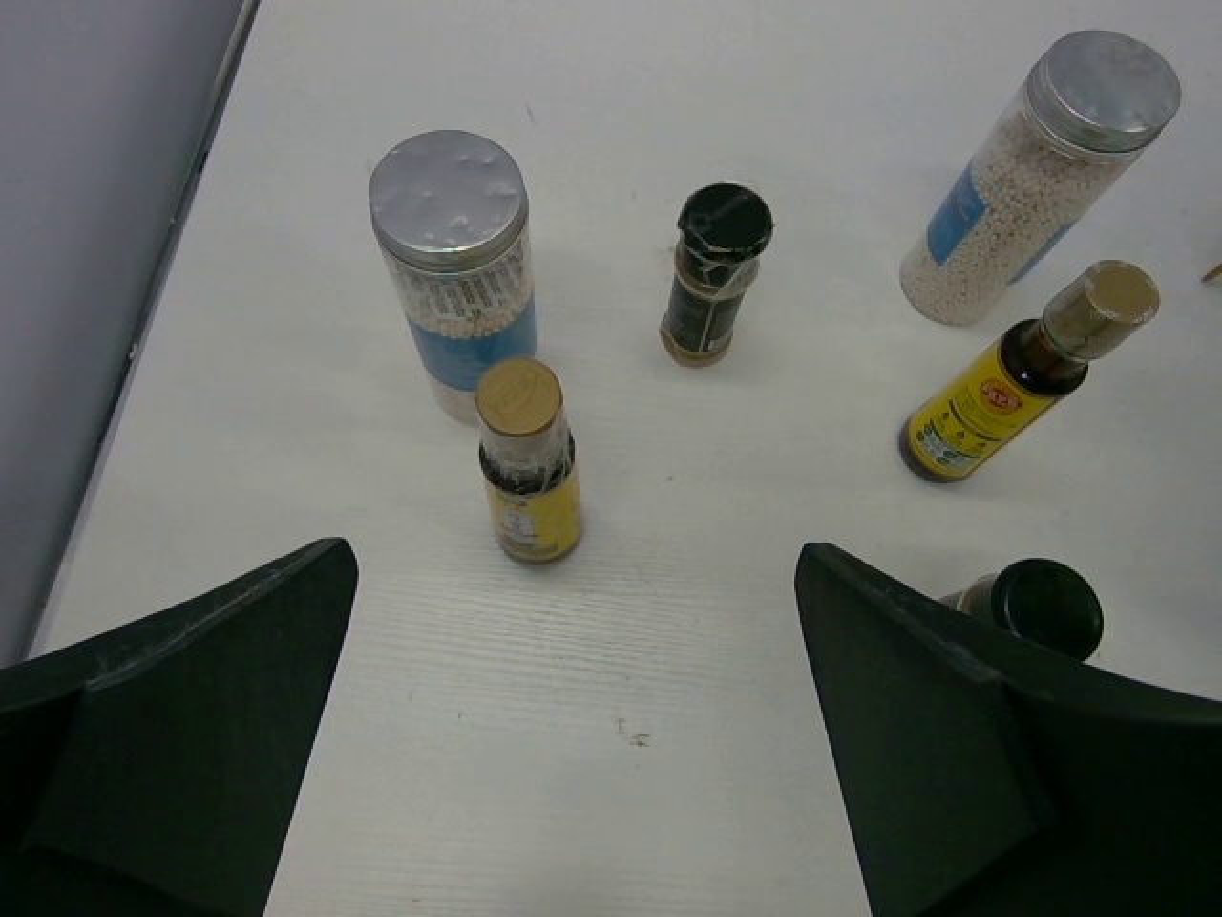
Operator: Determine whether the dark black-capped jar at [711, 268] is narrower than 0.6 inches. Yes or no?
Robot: no
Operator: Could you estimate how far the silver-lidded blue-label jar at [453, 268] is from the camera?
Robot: around 0.27 meters
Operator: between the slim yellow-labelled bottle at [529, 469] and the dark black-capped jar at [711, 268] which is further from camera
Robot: the dark black-capped jar
